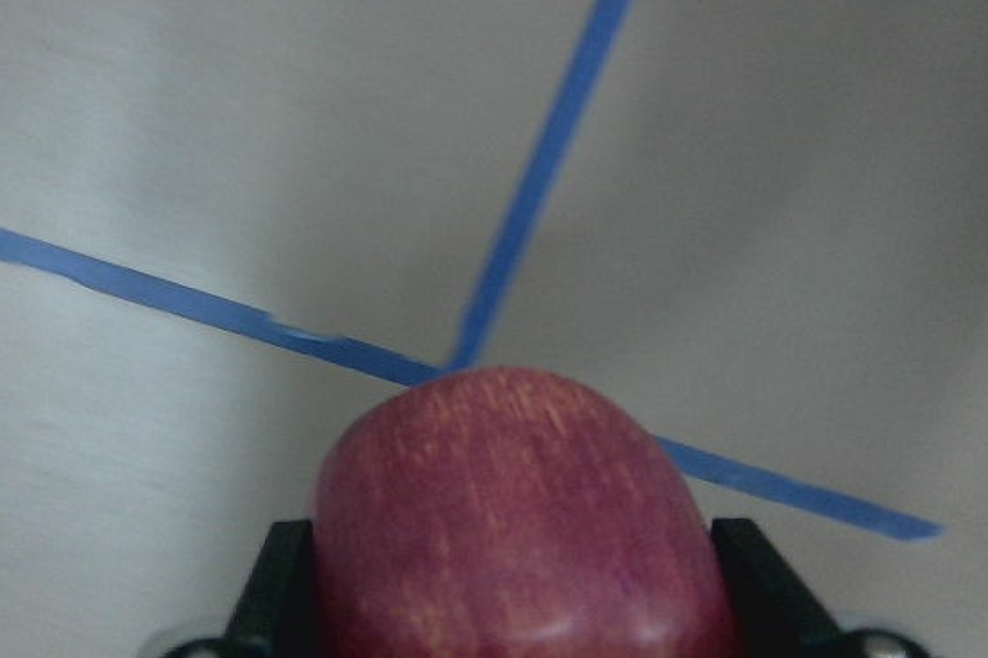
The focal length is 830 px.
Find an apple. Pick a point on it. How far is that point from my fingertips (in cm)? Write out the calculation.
Where the fingertips would meet: at (509, 551), depth ~ 16.0 cm
Apple: at (509, 535), depth ~ 11.9 cm
Forward = object depth - fingertip depth = 11.9 - 16.0 = -4.1 cm
Right of the fingertips ~ -0.3 cm
Down from the fingertips ~ -1.7 cm
Total distance = sqrt(forward**2 + right**2 + down**2) = sqrt((-4.1)**2 + (-0.3)**2 + (-1.7)**2) = 4.4 cm
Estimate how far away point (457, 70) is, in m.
0.25
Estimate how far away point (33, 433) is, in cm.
27.0
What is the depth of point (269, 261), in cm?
26.0
